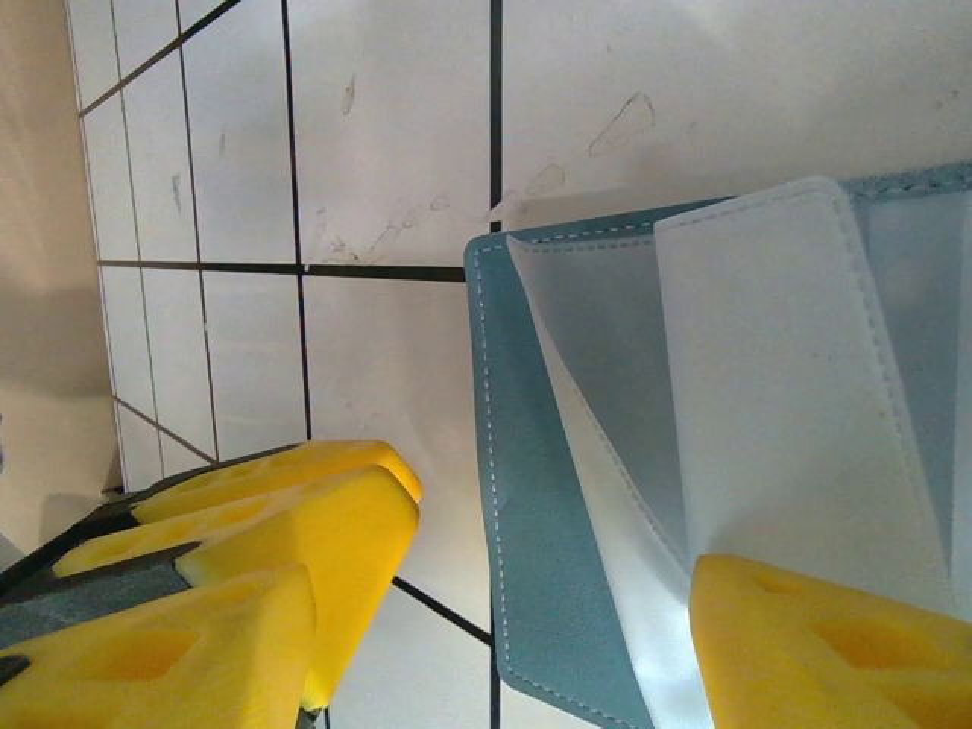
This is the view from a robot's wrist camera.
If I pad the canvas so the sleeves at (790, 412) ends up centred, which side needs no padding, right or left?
left

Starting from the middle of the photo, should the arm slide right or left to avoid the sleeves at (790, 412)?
left

